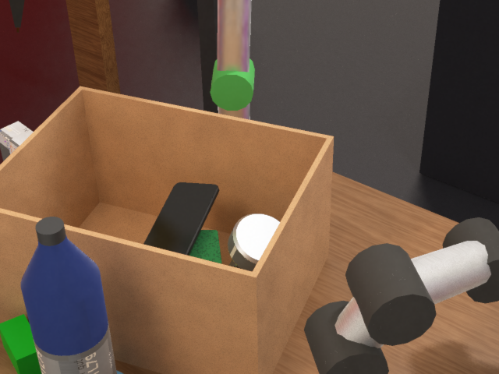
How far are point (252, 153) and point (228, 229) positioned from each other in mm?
162

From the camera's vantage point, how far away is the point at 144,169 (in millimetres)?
1396

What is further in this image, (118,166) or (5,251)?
(118,166)

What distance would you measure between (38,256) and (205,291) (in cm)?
20.6

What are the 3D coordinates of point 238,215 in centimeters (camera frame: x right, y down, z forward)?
(-1.6, 4.4, 137.9)

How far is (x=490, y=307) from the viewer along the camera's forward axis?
50.19 inches

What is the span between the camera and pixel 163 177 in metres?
1.39

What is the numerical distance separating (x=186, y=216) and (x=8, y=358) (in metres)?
0.31

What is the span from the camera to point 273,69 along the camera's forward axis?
3.23 m

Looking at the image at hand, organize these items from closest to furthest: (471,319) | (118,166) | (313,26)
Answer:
(471,319), (118,166), (313,26)

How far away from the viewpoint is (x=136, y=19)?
3.56m

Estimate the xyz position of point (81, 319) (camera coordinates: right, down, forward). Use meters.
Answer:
(-0.186, 0.147, 0.989)

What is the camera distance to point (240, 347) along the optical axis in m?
1.10

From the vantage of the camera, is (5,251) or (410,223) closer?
(5,251)

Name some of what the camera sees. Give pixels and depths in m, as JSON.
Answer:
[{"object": "block", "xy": [20, 345], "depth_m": 1.177}, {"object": "bottle", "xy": [66, 305], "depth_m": 0.968}]

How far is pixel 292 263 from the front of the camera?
1165mm

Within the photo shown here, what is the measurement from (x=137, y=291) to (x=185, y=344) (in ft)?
0.32

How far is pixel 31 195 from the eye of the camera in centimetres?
127.5
